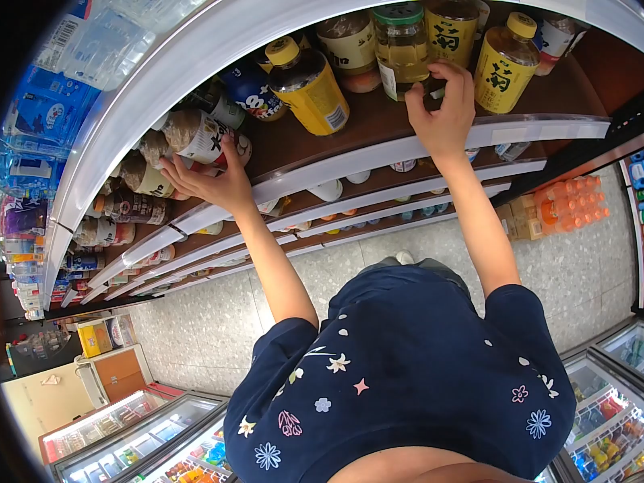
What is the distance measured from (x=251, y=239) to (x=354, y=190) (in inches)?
14.34

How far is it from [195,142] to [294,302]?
282 mm

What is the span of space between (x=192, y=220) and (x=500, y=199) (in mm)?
1247

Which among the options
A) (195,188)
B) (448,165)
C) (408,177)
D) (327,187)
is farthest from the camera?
(408,177)

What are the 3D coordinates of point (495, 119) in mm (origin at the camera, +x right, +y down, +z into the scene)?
(226, -174, 243)

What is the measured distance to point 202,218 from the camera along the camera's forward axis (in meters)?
0.461

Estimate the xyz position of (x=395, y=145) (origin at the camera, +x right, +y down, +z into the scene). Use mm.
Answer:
(98, -136, 315)

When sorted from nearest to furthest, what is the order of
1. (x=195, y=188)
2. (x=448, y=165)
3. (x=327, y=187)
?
(x=448, y=165), (x=195, y=188), (x=327, y=187)

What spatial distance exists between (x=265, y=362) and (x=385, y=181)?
539mm

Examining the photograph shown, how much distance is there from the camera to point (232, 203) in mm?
348

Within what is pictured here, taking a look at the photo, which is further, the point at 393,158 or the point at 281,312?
the point at 281,312

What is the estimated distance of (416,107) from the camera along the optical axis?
0.770ft

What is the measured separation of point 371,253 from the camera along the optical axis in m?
1.470

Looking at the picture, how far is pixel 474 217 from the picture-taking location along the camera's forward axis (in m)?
0.290

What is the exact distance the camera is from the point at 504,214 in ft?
3.223

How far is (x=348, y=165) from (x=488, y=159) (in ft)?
1.491

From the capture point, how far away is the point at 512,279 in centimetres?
28.0

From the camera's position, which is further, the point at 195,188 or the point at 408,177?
the point at 408,177

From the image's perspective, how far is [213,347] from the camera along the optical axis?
6.924 feet

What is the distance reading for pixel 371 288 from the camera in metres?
0.436

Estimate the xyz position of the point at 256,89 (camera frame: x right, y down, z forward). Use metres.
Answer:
(-0.096, -0.206, 0.281)

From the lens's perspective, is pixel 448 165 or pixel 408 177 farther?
pixel 408 177

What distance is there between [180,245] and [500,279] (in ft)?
3.507
